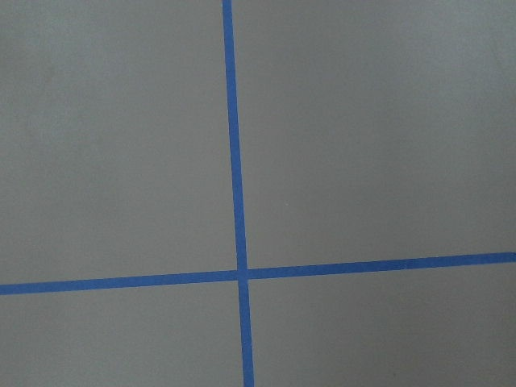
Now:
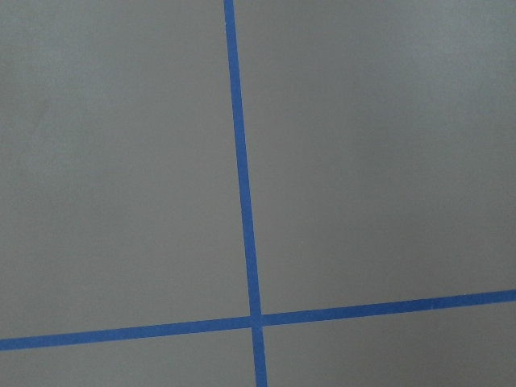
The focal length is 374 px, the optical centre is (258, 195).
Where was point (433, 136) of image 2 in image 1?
[465, 90]
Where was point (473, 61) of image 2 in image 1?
[509, 19]
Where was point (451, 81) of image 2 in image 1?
[485, 37]
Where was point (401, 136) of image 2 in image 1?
[434, 89]
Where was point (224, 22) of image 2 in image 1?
out of view
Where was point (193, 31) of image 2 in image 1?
out of view
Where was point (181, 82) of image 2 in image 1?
[223, 30]
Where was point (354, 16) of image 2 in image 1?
out of view
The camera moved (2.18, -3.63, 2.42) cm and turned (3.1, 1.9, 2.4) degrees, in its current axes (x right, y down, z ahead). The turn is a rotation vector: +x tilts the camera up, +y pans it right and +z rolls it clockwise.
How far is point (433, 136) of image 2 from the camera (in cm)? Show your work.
In image 1: (465, 90)
Lens distortion: small
Without the rotation = (465, 90) rotated by (-3.1, -1.9, -2.4) degrees = (442, 105)
Parallax in y = 105 - 136 = -31 px
Pixels from centre = 105 - 195 = -90 px
Depth = (focal length * move down - pixels from centre * move ahead) / parallax = (374 * (-3.63) - (-90) * 2.42) / (-31) = (-1357.62 - (-217.8)) / (-31) = -1139.82 / (-31) = 36.8 cm
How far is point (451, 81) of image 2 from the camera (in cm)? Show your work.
In image 1: (485, 37)
Lens distortion: small
Without the rotation = (485, 37) rotated by (-3.1, -1.9, -2.4) degrees = (458, 54)
Parallax in y = 54 - 81 = -27 px
Pixels from centre = 54 - 195 = -141 px
Depth = (focal length * move down - pixels from centre * move ahead) / parallax = (374 * (-3.63) - (-141) * 2.42) / (-27) = (-1357.62 - (-341.22)) / (-27) = -1016.4 / (-27) = 37.6 cm
